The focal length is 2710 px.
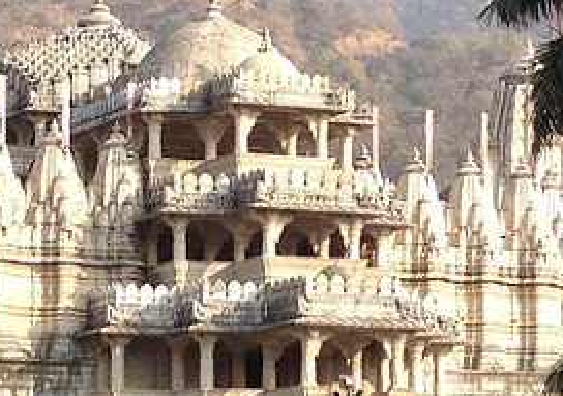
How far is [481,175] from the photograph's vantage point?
67.5 m

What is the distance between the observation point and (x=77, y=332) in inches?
2385

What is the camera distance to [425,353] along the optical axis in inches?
2393

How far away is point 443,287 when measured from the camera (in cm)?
6538

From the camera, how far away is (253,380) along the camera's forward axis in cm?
6211

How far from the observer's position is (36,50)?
7394 centimetres

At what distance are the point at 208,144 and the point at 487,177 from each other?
7951 mm

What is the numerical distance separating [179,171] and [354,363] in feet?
26.3

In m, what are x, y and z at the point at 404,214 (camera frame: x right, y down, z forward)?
(2.96, 0.40, 65.04)

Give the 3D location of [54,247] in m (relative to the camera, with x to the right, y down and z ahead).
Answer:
(-5.14, 1.13, 61.45)

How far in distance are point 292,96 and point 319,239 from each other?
3.59 meters

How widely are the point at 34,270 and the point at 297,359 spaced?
628 cm

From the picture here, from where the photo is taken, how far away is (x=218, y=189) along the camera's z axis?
203ft

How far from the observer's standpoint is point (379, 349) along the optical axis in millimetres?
59503

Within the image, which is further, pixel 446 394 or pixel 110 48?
pixel 110 48

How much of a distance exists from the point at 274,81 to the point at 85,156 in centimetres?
722

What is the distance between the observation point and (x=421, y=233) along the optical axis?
215 feet

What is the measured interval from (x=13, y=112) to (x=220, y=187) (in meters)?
9.66

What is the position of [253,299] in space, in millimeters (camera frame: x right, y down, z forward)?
(-612, 2223, 59295)

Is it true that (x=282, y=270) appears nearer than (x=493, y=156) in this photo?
Yes
